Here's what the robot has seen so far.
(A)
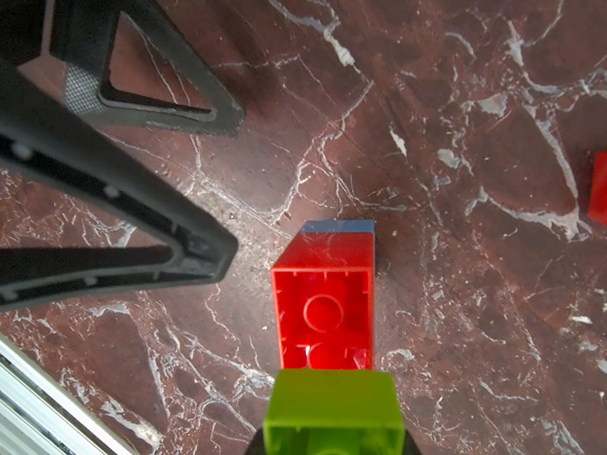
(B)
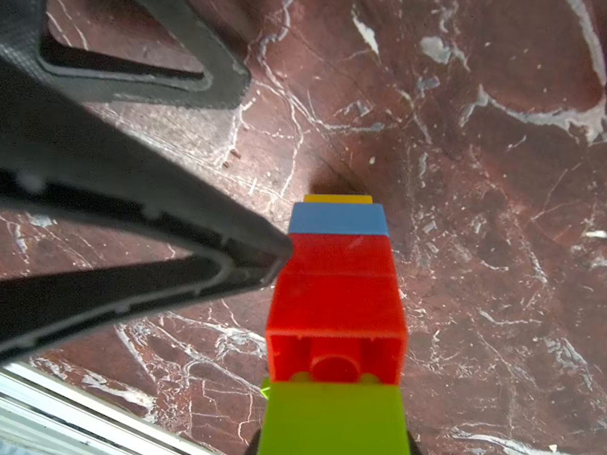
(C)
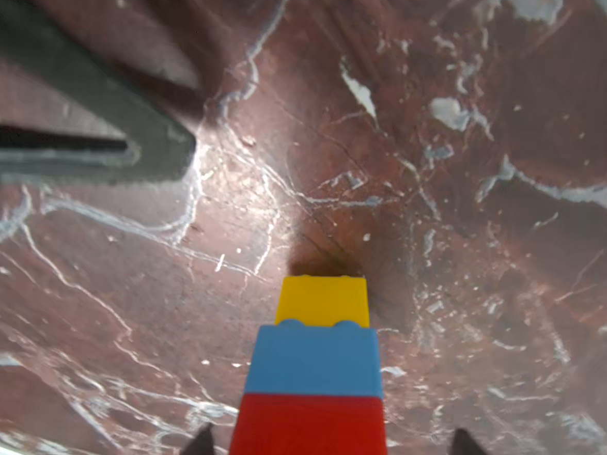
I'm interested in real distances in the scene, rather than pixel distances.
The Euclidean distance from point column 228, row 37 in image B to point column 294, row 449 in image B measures 5.5 in.
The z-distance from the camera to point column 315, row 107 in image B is 6.0 in.
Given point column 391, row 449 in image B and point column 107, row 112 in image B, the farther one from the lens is point column 107, row 112 in image B.
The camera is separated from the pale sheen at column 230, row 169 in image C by 4.7 in.
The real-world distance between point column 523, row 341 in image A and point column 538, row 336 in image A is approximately 0.4 in.
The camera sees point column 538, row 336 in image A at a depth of 7.7 in.
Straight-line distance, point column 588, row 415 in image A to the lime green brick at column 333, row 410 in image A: 8.8 in.
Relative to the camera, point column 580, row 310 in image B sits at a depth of 7.2 in.
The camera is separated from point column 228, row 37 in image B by 5.7 in.
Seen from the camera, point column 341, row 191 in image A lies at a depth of 7.9 in.
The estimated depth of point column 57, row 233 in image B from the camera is 8.0 in.
